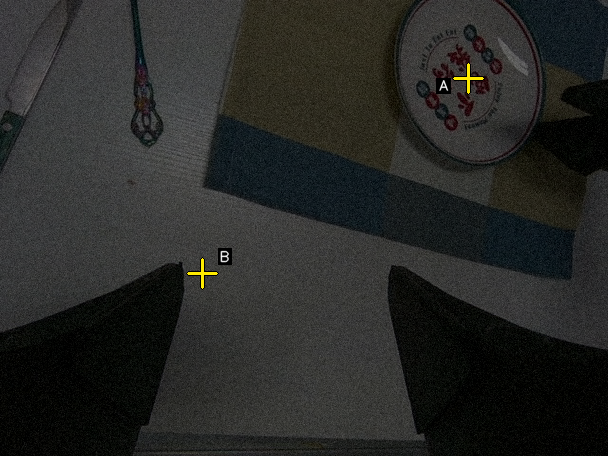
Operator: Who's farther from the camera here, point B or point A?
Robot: Point A.
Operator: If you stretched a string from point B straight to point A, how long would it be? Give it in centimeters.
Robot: 35.8 centimetres.
